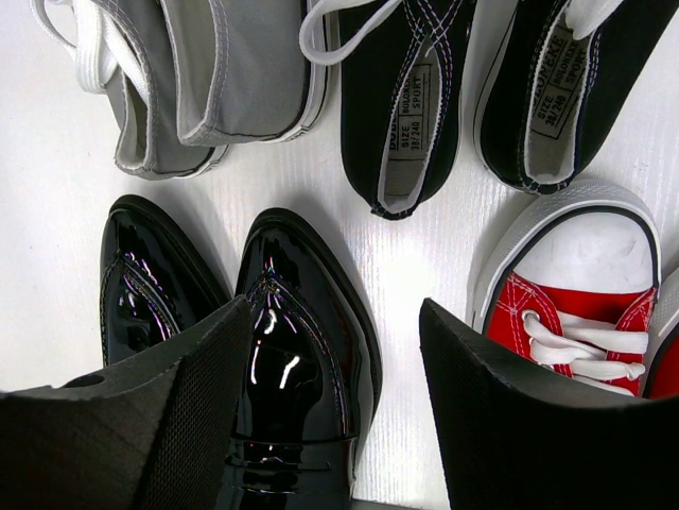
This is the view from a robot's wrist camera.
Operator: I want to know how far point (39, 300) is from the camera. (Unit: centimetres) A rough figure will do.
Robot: about 33 centimetres
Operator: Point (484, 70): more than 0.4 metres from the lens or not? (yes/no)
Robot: no
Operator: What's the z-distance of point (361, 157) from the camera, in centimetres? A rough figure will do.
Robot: about 20 centimetres
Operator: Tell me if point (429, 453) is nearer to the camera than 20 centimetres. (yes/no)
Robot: no
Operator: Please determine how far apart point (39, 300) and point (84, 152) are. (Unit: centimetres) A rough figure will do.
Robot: about 14 centimetres
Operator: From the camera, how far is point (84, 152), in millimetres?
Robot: about 285 millimetres
